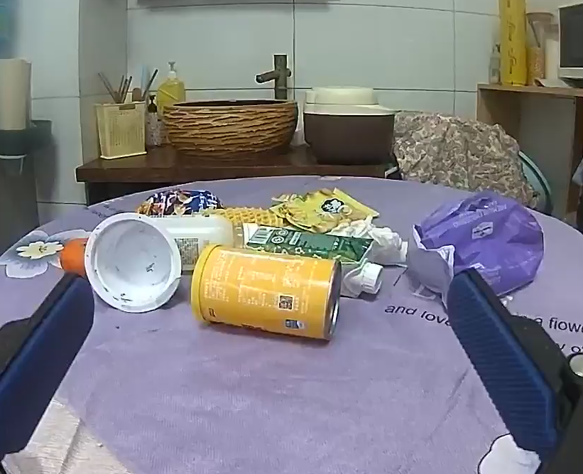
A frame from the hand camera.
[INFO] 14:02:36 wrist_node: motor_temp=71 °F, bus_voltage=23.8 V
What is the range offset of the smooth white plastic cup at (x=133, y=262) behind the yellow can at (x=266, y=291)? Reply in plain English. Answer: 96 mm.
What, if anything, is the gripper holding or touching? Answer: Nothing at all
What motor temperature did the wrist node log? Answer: 71 °F
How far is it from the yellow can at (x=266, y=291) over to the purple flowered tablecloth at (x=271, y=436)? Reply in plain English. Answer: I get 118 mm.
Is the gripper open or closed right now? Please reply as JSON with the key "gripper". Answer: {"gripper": "open"}
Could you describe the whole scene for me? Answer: A round table with a purple cloth holds a cluster of odds and ends, including a yellow can on its side, a white cup, a green and white tube, crumpled wrappers and a purple plastic bag. Behind it is a tiled wall with a dark wooden counter carrying a woven basin, a tap and a yellow pump bottle. Two dark blue gripper fingers reach in from the left and right.
